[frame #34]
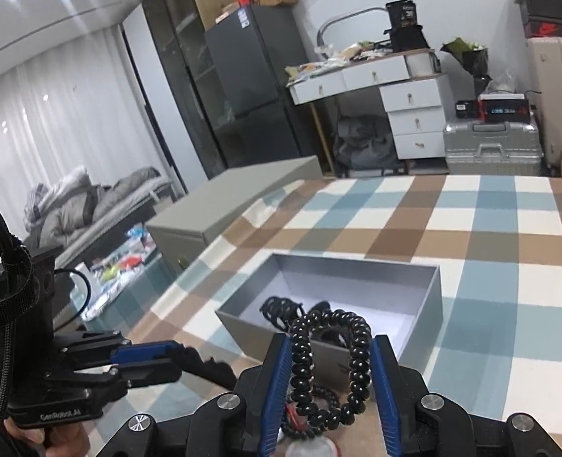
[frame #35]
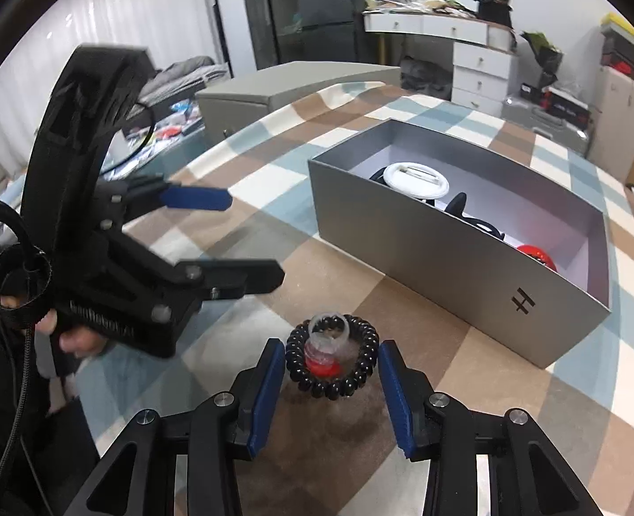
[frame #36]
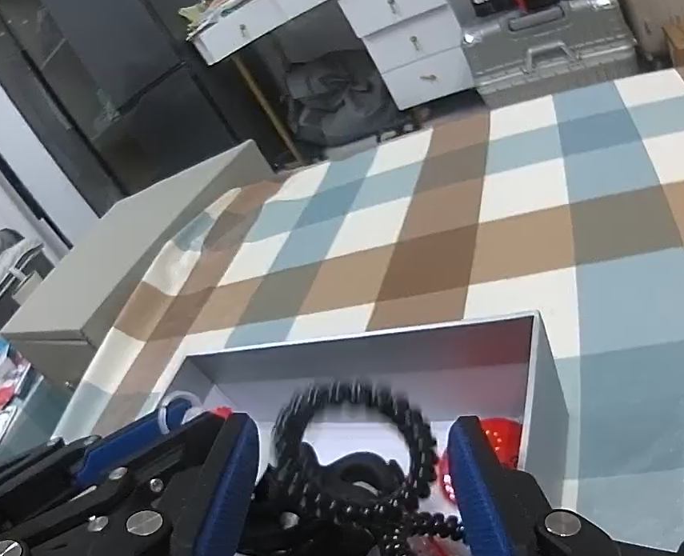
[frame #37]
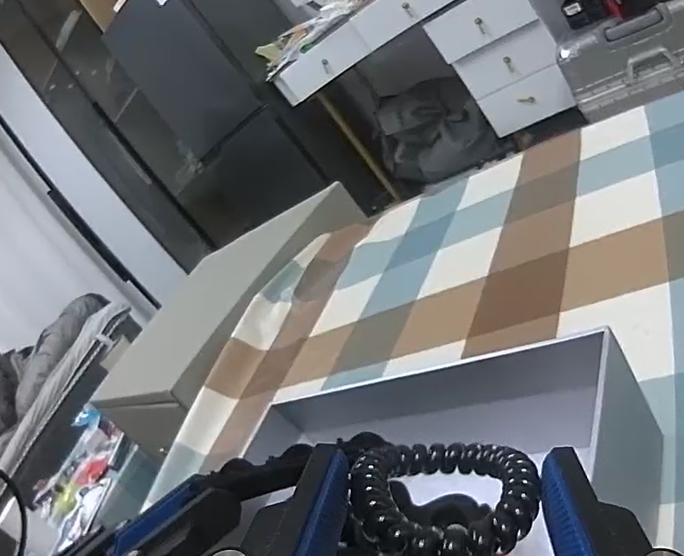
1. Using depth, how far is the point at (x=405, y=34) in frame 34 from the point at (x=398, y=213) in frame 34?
146.3 cm
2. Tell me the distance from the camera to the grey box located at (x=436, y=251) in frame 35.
13.0 cm
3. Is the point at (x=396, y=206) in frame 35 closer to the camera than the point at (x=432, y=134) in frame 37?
yes
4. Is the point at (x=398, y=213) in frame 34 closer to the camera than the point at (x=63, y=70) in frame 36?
yes
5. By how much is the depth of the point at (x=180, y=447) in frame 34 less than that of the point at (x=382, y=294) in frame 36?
26.1 cm
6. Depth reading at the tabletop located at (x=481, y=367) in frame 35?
12.2 cm
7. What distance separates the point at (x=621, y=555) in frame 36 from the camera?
6.6 cm
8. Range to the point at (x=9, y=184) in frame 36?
271.9 cm
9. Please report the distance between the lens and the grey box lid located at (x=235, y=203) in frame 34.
64.1 cm
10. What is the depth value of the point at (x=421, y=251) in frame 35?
13.8 cm
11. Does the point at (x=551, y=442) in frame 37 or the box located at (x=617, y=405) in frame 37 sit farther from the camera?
the point at (x=551, y=442) in frame 37
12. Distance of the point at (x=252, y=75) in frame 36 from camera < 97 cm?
no
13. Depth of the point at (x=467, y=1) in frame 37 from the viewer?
144.3 cm
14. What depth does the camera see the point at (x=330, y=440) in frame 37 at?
27.4 cm
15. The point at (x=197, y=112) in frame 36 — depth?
195.5 cm
